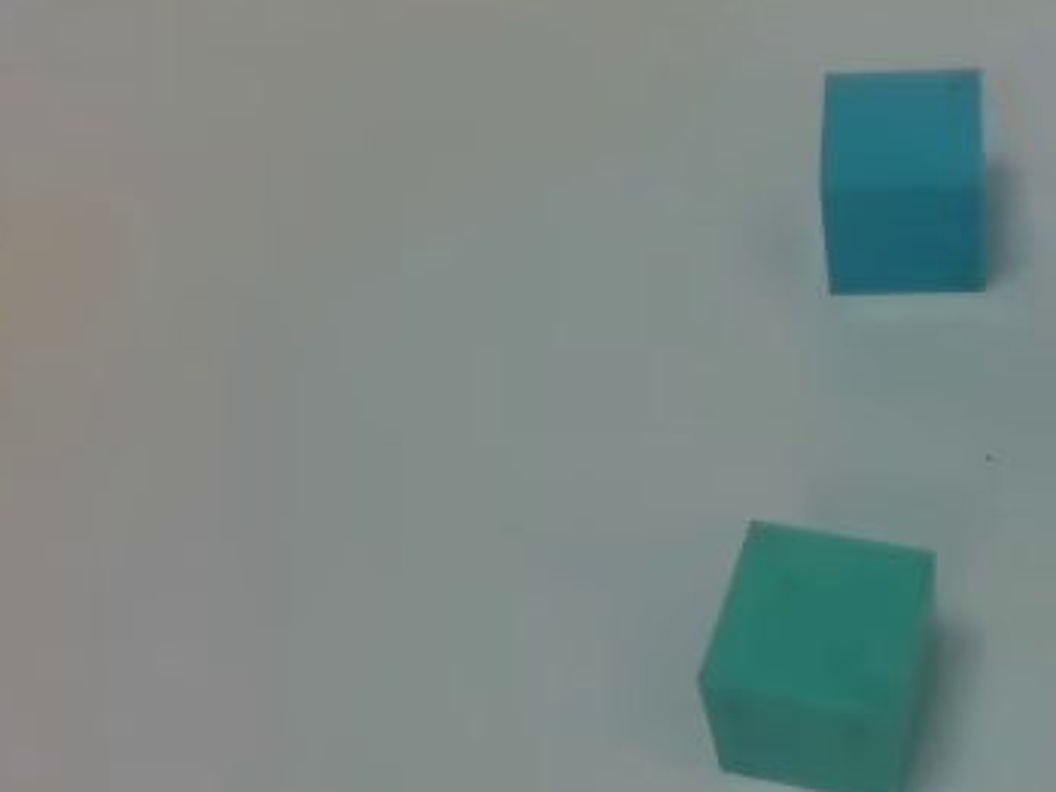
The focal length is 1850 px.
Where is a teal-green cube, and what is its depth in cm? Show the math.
Location: (814, 674)
Opposite edges: (795, 783), (842, 538)
Size in the image = √((842 − 795)² + (783 − 538)²) = 249 px
True size ≈ 5.3 cm
Depth = focal length × true size / size in the image = 1850 × 5.3 / 249 = 39.4 cm
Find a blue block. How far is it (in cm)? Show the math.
Location: (902, 190)
Opposite edges: (901, 75), (906, 292)
Size in the image = √((906 − 901)² + (292 − 75)²) = 217 px
True size ≈ 5.4 cm
Depth = focal length × true size / size in the image = 1850 × 5.4 / 217 = 46.0 cm
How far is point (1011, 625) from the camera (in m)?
0.42
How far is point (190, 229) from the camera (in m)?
0.51
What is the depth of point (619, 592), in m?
0.43
